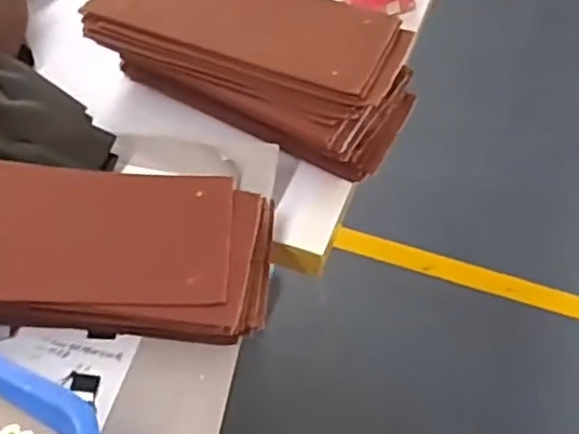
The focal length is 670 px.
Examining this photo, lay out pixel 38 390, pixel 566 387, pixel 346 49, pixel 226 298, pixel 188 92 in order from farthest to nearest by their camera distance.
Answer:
pixel 566 387
pixel 188 92
pixel 346 49
pixel 226 298
pixel 38 390

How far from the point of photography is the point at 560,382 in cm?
145.9

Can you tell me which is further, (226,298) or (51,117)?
(51,117)

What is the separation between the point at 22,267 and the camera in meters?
0.500

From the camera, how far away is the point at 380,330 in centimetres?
157.8

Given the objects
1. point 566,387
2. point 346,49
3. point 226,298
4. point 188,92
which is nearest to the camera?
point 226,298

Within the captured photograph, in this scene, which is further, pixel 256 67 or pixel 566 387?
pixel 566 387

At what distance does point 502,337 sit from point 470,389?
142 mm

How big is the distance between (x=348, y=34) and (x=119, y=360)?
0.311 meters

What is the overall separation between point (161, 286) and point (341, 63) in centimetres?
22.3

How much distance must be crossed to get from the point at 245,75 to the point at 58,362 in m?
0.256

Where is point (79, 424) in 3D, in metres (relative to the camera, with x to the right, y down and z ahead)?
(-0.123, 0.122, 0.414)

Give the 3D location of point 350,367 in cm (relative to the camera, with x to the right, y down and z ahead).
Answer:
(14.6, 34.8, 157.9)

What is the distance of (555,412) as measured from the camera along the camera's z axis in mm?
1460

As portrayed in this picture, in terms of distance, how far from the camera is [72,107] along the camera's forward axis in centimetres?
59.3

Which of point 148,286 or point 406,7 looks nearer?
point 148,286

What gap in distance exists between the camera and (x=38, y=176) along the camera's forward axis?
1.762 ft

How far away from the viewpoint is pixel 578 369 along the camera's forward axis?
144.0 cm

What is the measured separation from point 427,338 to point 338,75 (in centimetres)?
115.1

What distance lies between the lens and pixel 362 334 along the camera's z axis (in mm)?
1582

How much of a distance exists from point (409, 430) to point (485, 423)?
171mm

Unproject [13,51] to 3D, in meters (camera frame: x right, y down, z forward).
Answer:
(-0.262, -0.159, 0.645)

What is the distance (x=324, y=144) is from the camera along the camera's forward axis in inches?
20.91
